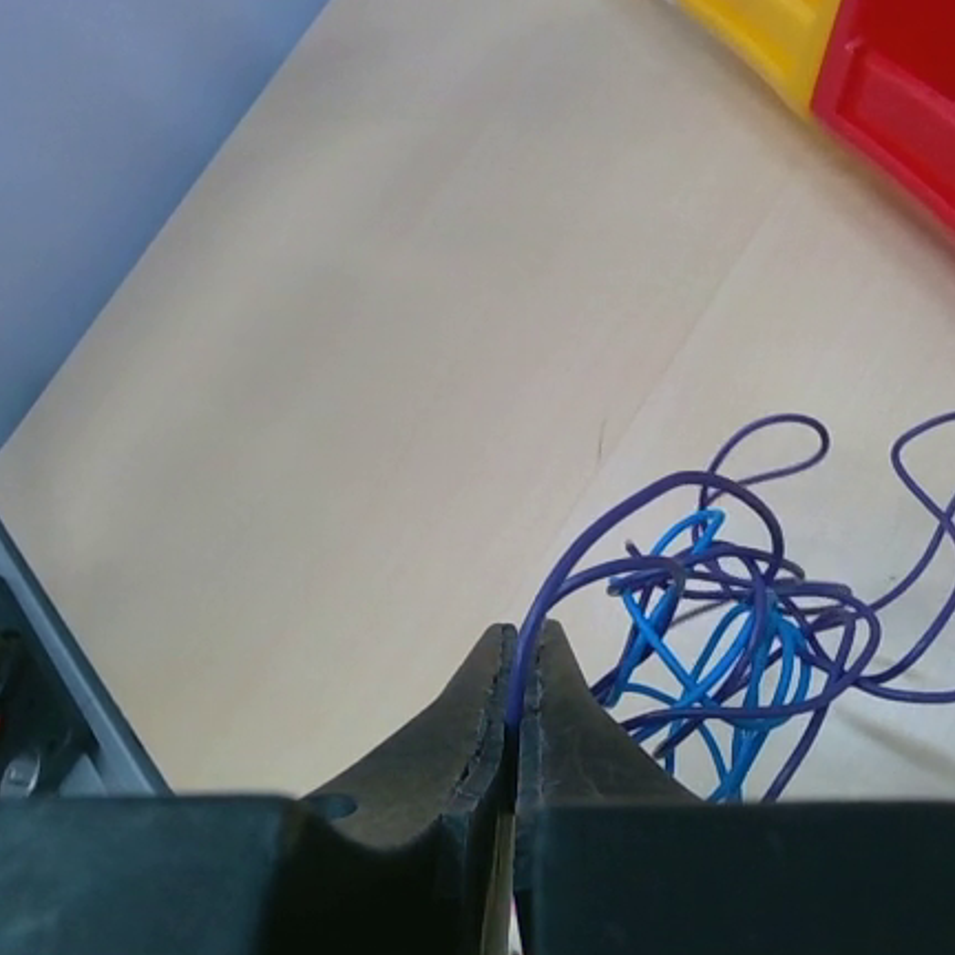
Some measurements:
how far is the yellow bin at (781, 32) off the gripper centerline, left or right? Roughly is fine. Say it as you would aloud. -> Eight centimetres to the right.
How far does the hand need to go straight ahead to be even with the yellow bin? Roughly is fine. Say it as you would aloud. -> Twenty-four centimetres.
